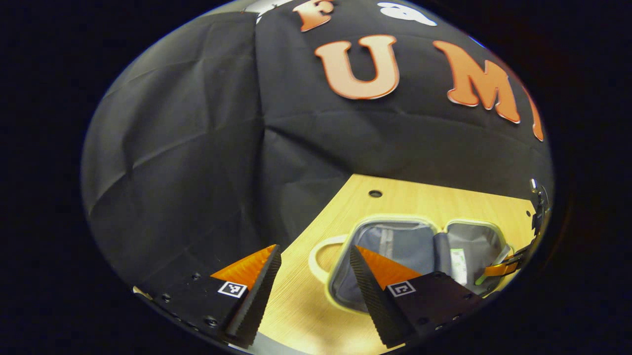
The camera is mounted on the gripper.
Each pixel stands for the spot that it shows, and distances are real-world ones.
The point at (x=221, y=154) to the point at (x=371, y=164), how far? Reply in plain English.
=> Taking depth into account, the point at (x=221, y=154) and the point at (x=371, y=164) are 62.6 centimeters apart.
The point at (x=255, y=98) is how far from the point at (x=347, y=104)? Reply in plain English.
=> The point at (x=347, y=104) and the point at (x=255, y=98) are 43.3 centimeters apart.
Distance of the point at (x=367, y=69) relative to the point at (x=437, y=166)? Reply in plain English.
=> Taking depth into account, the point at (x=437, y=166) and the point at (x=367, y=69) are 49.1 centimeters apart.
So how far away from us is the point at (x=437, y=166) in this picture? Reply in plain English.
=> The depth at the point at (x=437, y=166) is 48.5 centimeters.
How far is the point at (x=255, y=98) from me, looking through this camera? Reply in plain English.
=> The point at (x=255, y=98) sits 61.8 centimeters from the camera.
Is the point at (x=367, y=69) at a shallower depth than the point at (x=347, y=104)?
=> yes
